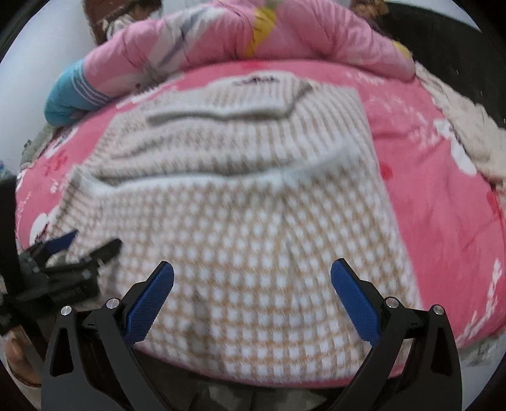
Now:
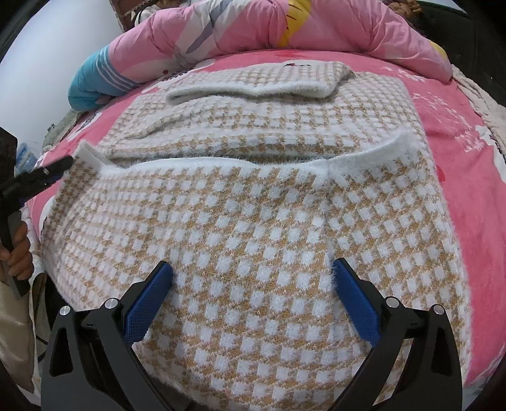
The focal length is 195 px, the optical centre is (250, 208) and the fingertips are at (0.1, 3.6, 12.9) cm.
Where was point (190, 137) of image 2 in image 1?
[171, 158]
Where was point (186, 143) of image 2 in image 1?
[168, 163]
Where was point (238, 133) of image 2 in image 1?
[210, 153]
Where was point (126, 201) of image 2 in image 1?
[123, 215]
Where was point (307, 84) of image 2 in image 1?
[266, 105]
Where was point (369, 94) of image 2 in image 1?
[323, 107]
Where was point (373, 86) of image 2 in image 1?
[328, 98]
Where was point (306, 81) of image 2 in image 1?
[266, 100]
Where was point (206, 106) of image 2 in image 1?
[182, 129]
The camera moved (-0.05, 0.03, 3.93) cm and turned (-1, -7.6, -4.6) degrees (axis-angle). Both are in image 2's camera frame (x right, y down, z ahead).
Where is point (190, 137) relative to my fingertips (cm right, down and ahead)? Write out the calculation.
In image 1: (171, 158)
Lens distortion: small
Corrected for the turn = (171, 158) rotated by (1, 7.6, 4.6) degrees = (204, 152)
Disparity in y = 152 − 137 = 15 px
Pixels from centre = 152 − 208 = -56 px
Depth = (focal length × move down − pixels from centre × move ahead) ÷ disparity = (195 × 0.03 − (-56) × 3.93) ÷ 15 = (5.85 − (-220.08)) ÷ 15 = 225.93 ÷ 15 = 15.1 cm
Right of the camera ≈ -5.1 cm
Down from the camera ≈ -6.0 cm
Offset = (right, down, depth) − fingertips = (-5.1, -6.0, 15.1) − (0.1, 3.6, 12.9) = (-5.2, -9.6, 2.2) cm
Would the fingertips close on that exact spot? no
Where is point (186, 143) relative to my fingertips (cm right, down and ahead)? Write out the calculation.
In image 1: (168, 163)
Lens distortion: too large to triangulate
Estimated depth ≈ 14.2 cm
Right of the camera ≈ -5.1 cm
Down from the camera ≈ -5.2 cm
Offset = (right, down, depth) − fingertips = (-5.1, -5.2, 14.2) − (0.1, 3.6, 12.9) = (-5.2, -8.8, 1.3) cm
Would the fingertips close on that exact spot? no
